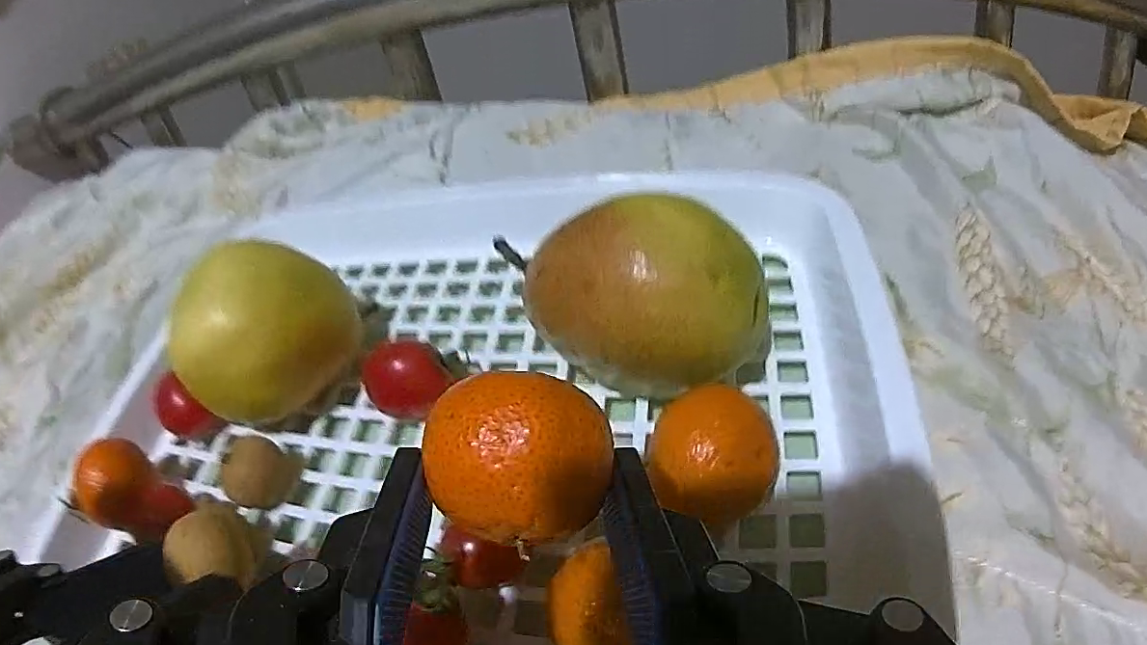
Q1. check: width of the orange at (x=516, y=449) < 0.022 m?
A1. no

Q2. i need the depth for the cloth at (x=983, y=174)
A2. about 0.235 m

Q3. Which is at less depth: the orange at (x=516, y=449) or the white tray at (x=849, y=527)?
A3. the orange

